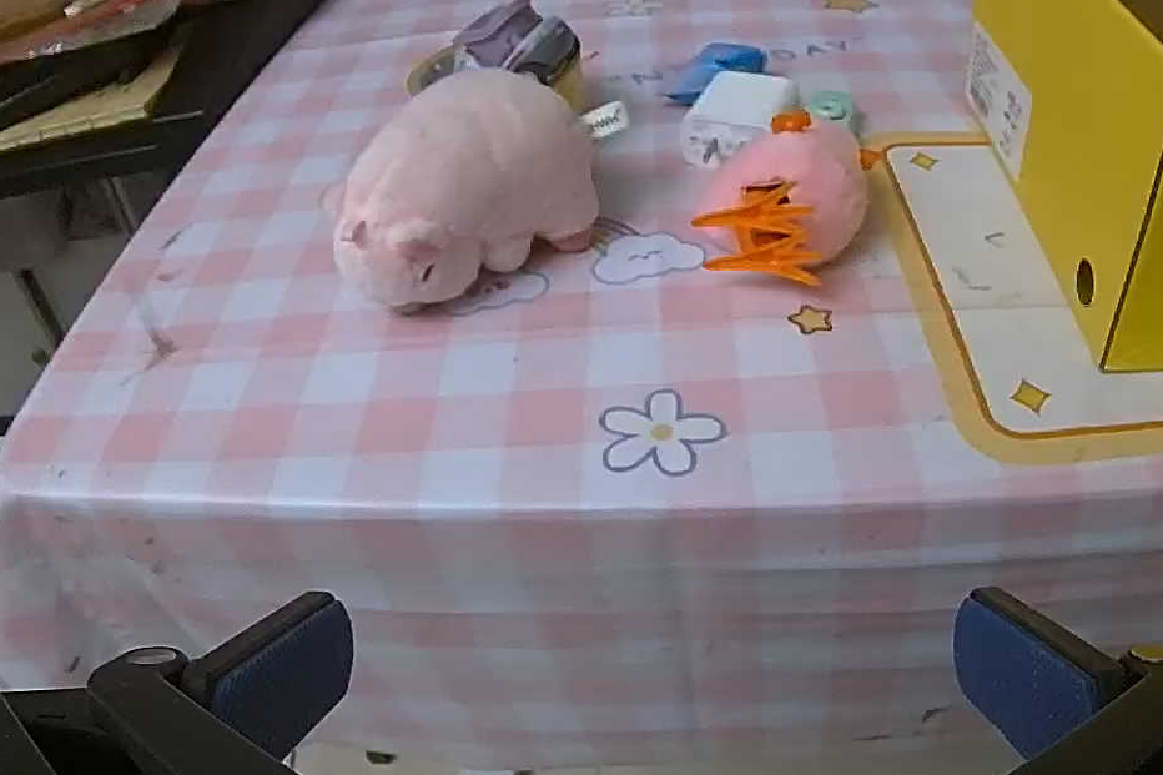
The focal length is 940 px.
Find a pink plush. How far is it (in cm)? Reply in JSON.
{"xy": [482, 167], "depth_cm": 31.4}
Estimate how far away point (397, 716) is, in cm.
36.1
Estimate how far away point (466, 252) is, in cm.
32.6
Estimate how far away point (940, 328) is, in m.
0.32
